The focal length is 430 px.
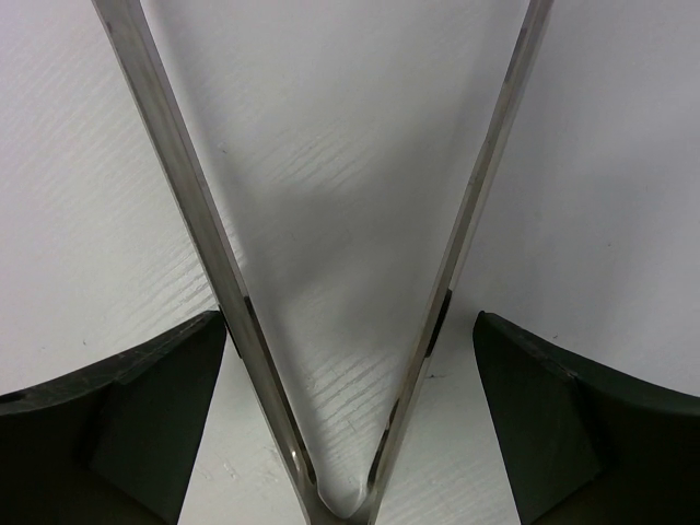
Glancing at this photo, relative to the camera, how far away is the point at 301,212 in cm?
14.6

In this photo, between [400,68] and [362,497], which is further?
[362,497]

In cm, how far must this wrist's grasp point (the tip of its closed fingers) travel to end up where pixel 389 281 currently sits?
2.0

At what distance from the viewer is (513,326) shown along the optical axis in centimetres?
12.4

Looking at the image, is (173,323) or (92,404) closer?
(92,404)

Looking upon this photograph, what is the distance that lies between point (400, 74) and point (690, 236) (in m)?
0.109

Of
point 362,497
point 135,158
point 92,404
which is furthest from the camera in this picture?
point 362,497

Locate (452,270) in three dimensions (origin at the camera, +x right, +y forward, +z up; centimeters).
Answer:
(3.6, 14.8, -0.3)

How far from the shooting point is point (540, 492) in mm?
95

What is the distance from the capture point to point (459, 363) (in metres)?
0.156

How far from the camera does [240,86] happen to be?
138 mm

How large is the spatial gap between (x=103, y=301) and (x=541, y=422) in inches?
5.87

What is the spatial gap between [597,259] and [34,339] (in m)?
0.208

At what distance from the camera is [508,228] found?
0.471 feet

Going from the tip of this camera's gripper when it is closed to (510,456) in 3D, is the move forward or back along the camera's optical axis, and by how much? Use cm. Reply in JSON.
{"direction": "back", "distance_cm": 3.5}

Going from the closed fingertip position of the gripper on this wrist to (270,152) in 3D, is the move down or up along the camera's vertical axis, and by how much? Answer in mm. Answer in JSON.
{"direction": "up", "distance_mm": 57}

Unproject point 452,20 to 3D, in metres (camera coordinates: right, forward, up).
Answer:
(0.032, 0.130, 0.073)

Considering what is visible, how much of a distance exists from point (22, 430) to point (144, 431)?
3.7cm

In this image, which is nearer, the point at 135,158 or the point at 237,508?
the point at 135,158

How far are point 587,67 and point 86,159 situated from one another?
6.52 inches

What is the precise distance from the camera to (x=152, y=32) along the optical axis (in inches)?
5.35

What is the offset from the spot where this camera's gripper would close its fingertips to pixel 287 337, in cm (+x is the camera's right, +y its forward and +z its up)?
(-2.2, 0.8, -0.7)

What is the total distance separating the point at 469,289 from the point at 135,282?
120 millimetres

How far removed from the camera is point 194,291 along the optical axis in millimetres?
155

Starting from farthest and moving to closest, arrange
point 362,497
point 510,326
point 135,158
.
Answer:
point 362,497, point 135,158, point 510,326

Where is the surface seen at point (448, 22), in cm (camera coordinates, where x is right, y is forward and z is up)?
(3.1, 13.0, 7.3)

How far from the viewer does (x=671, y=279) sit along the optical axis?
0.144 meters
